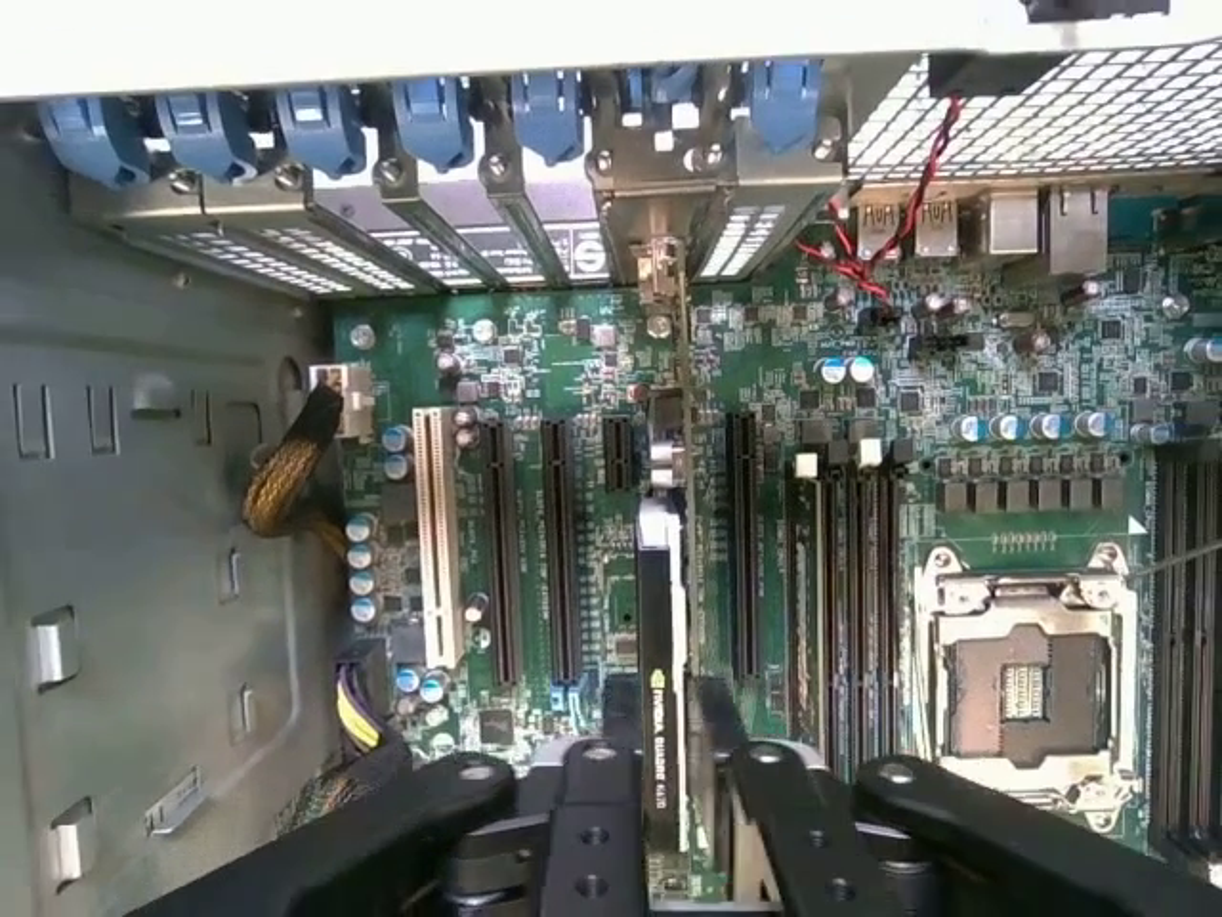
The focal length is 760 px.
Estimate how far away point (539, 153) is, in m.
0.135
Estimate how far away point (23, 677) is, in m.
0.134
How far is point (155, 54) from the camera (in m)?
0.101
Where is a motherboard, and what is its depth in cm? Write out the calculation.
Location: (923, 497)
Opposite edges: (347, 500), (1153, 546)
Span in the image = sqrt((1153 - 347)**2 + (546 - 500)**2) = 807 px
Actual span ~ 27.3 cm
Depth = focal length * actual span / span in the image = 760 * 27.3 / 807 = 25.7 cm
